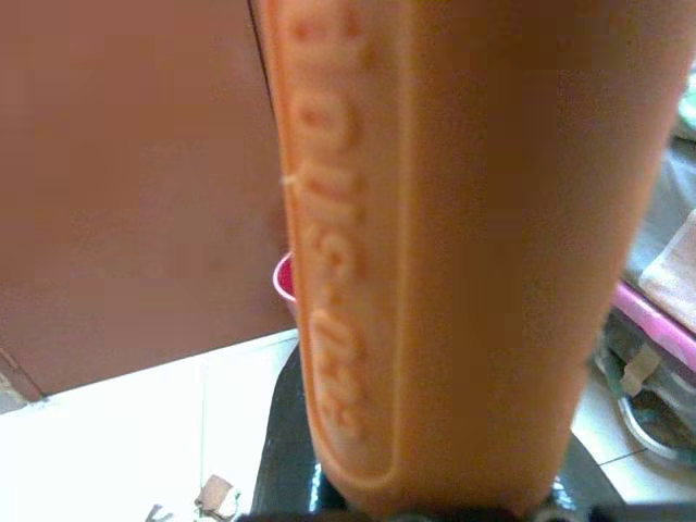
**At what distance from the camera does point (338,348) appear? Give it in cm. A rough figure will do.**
6 cm.

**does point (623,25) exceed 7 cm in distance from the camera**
No.

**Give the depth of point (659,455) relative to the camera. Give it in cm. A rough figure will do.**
85 cm.

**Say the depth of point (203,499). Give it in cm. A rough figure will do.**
86 cm.

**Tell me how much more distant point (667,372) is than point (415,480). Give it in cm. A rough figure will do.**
65 cm.

